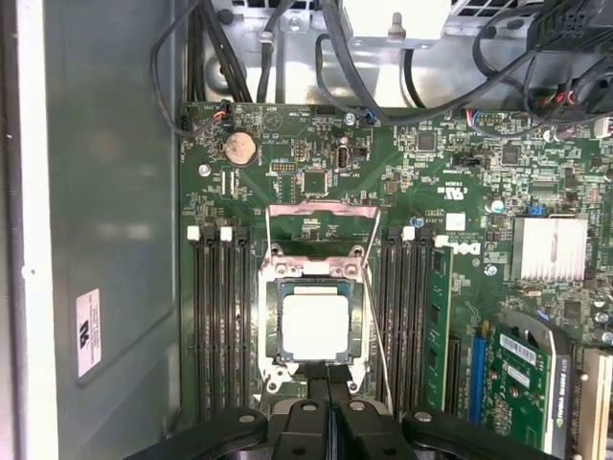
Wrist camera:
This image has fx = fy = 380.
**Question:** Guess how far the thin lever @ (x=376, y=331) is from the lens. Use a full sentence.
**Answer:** In this image, the depth of the thin lever @ (x=376, y=331) is roughly 261 millimeters.

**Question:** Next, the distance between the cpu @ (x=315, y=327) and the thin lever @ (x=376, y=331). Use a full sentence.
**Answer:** The estimated distance from the thin lever @ (x=376, y=331) to the cpu @ (x=315, y=327) is 43 millimeters.

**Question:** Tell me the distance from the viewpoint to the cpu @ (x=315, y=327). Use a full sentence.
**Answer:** Seen from the camera, the cpu @ (x=315, y=327) lies at a depth of 253 millimeters.

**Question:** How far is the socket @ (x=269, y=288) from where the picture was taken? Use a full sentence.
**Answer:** The camera sees the socket @ (x=269, y=288) at a depth of 257 millimeters.

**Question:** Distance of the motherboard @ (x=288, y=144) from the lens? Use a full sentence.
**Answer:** The distance between the lens and the motherboard @ (x=288, y=144) is 252 millimeters.

